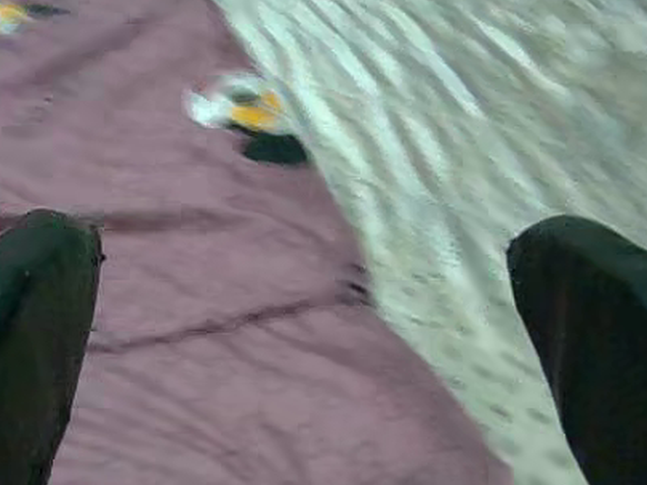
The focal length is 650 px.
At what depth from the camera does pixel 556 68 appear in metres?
0.552

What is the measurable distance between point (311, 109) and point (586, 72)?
0.227 metres

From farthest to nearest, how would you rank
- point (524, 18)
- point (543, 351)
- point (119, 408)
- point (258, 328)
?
point (524, 18) → point (258, 328) → point (119, 408) → point (543, 351)

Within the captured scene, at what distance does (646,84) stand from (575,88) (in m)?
0.054

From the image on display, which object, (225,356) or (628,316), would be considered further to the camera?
(225,356)

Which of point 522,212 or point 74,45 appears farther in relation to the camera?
point 74,45

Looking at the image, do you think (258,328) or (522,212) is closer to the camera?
(258,328)

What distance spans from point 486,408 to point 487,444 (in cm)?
2.5

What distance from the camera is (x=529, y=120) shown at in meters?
0.494

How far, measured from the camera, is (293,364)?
1.013ft

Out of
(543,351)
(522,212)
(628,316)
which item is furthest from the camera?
(522,212)

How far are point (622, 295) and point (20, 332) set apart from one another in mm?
67

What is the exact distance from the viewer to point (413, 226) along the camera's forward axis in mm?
409

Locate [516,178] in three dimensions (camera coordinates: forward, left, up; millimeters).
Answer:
(444, -127, 43)

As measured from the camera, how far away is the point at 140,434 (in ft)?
0.901

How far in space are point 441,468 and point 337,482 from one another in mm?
44

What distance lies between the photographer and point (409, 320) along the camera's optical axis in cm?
35.6

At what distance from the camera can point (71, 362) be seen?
89 millimetres

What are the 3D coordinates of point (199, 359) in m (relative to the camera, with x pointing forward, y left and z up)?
(0.292, 0.055, -0.052)

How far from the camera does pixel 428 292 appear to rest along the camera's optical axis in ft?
1.214

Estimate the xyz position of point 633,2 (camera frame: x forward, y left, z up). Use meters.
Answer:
(0.640, -0.296, 0.231)

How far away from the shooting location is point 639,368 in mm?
76

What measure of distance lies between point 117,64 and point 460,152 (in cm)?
28.5
